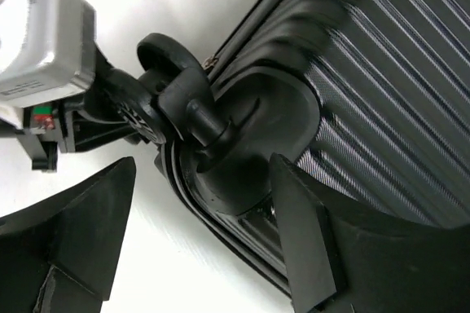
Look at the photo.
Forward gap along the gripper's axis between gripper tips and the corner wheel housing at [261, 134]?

~3.2 centimetres

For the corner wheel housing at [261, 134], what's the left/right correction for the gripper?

right: 3.3 centimetres

